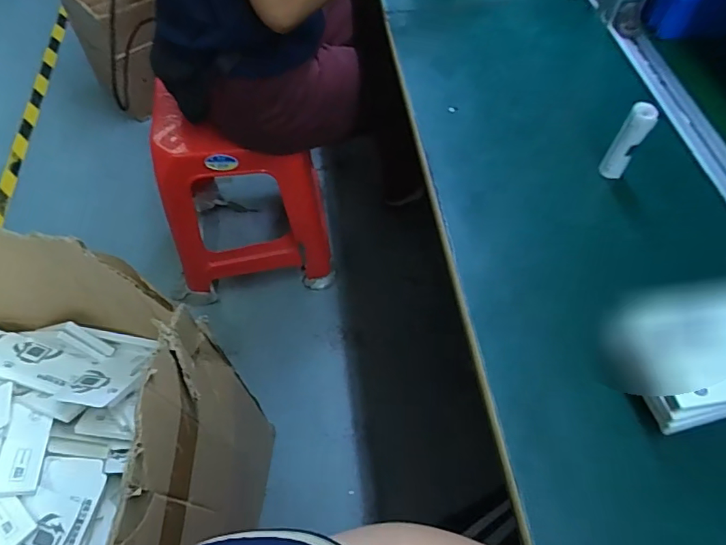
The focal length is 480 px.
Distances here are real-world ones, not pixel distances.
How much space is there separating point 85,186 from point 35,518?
3.236 feet

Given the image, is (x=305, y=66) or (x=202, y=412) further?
(x=305, y=66)

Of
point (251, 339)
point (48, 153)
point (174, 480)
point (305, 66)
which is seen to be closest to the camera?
point (174, 480)

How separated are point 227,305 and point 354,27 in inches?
27.62

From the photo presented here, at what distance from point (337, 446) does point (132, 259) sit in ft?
2.17

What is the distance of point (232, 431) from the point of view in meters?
0.69

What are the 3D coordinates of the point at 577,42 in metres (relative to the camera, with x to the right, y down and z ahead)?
(0.306, -0.328, 0.688)

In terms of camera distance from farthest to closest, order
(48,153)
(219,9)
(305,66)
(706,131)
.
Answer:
(48,153) → (305,66) → (219,9) → (706,131)

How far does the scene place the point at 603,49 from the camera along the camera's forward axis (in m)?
0.67

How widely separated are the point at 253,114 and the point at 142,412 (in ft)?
1.74

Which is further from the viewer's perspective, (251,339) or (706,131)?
(251,339)

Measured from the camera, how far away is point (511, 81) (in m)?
0.62

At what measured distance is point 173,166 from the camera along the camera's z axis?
89.4 cm

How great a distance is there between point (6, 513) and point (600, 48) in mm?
1006

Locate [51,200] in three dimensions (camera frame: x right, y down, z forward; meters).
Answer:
(-0.864, -0.200, 1.338)

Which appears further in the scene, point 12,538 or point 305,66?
point 305,66

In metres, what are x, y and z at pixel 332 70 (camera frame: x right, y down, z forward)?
(-0.051, -0.340, 0.810)

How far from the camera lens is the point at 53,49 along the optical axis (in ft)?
5.49

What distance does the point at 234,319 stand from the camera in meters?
1.21

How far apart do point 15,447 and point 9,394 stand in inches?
2.99

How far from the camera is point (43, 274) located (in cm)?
67.0

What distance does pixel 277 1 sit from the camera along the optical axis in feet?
1.96

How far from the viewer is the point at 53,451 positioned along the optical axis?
0.68m
